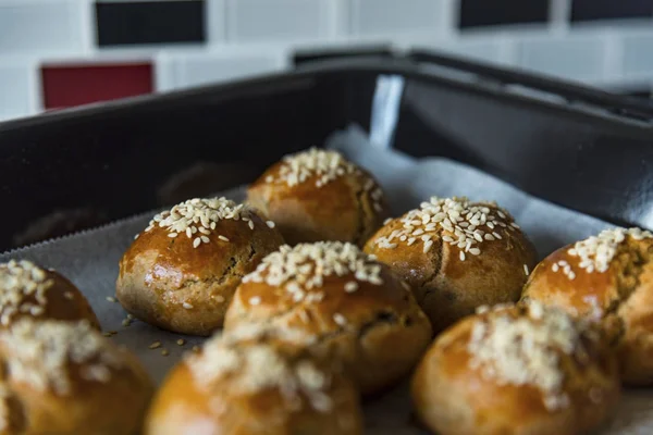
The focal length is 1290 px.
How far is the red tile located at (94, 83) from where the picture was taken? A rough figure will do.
102 centimeters from the camera.
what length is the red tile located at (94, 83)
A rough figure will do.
Estimated 9 centimeters.
